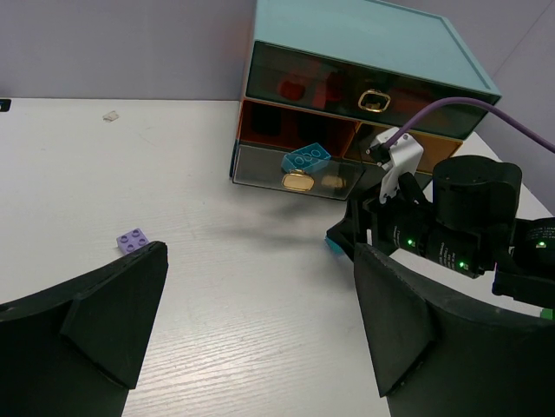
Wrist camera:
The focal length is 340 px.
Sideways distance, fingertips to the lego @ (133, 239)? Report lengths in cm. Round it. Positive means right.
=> -17
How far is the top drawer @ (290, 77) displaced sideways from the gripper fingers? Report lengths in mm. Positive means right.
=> +27
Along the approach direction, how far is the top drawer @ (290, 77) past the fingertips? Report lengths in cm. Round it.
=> 31
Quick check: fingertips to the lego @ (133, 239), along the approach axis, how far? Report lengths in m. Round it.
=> 0.17
